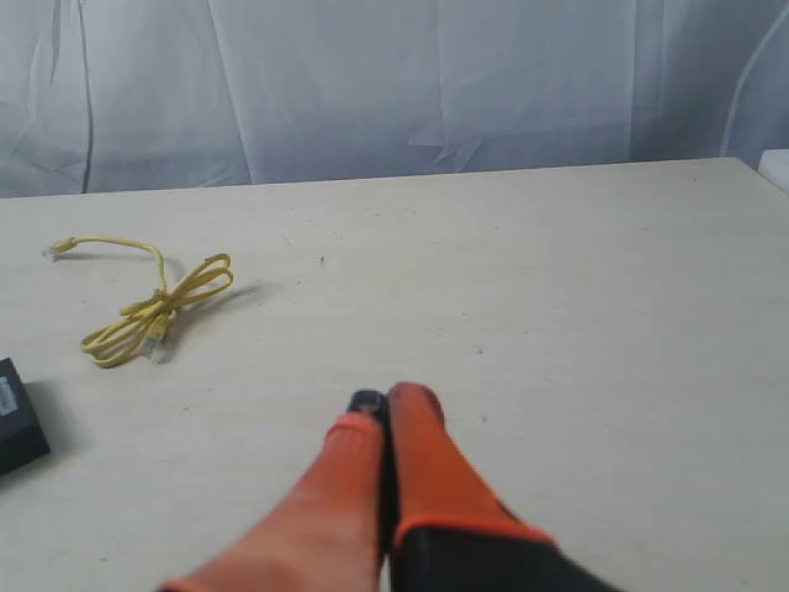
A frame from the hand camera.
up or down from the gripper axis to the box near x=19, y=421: down
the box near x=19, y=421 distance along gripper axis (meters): 0.206
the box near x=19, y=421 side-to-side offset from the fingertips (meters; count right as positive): -0.215
